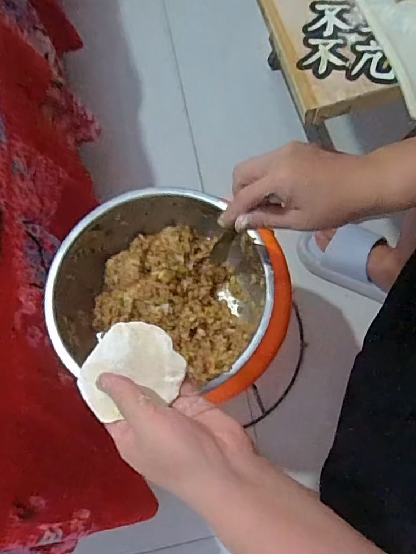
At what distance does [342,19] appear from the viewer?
1.148ft

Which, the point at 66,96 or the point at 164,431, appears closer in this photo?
the point at 164,431

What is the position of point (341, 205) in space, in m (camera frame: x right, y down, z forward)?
(0.110, -0.055, 0.350)

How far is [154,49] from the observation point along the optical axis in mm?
1198

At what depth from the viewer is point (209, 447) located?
0.882 feet

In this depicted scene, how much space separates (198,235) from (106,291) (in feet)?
0.407

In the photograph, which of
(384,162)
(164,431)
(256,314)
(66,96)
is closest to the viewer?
(164,431)

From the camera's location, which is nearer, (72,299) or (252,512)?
(252,512)

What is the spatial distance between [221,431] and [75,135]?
71.9cm

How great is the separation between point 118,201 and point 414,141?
11.89 inches

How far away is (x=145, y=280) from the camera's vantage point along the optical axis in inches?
19.62

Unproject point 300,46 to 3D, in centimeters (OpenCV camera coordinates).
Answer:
(7.3, -17.1, 34.8)

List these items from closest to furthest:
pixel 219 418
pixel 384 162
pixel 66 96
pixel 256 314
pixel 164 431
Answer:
pixel 164 431, pixel 219 418, pixel 384 162, pixel 256 314, pixel 66 96

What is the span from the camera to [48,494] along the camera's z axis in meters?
0.491

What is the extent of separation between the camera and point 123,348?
13.14 inches

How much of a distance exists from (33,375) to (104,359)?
0.863ft

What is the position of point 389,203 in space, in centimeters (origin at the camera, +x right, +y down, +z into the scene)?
(14.8, -5.7, 34.5)

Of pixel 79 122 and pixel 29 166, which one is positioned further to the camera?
pixel 79 122

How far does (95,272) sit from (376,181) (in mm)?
324

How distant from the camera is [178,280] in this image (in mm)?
506

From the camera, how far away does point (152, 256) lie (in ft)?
1.690

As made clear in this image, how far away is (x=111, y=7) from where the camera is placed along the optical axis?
3.934 ft

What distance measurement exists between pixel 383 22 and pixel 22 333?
49.5 centimetres
